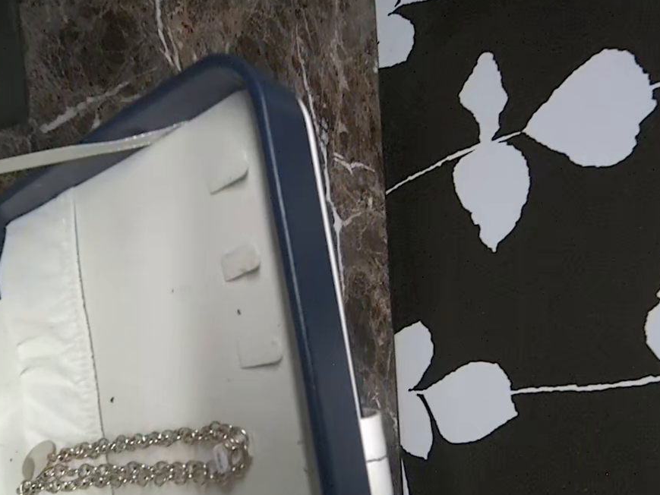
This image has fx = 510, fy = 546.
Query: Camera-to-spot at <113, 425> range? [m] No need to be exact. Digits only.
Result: 0.18
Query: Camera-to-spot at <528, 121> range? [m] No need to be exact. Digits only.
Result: 0.56
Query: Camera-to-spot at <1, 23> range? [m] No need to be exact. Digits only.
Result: 0.13
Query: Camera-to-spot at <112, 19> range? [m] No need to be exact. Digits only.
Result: 0.38
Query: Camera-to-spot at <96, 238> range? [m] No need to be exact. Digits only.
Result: 0.19
